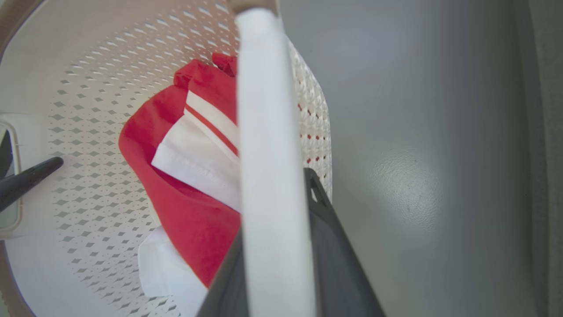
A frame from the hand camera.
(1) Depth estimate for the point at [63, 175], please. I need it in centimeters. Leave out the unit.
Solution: 20.5
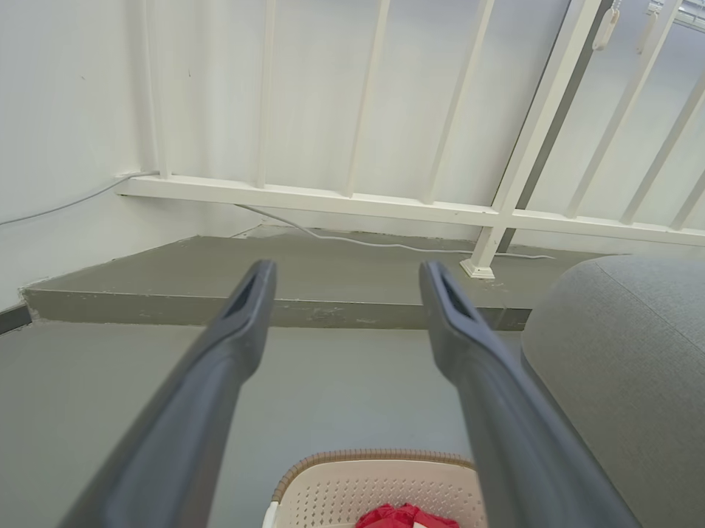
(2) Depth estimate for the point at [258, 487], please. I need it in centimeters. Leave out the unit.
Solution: 50.4
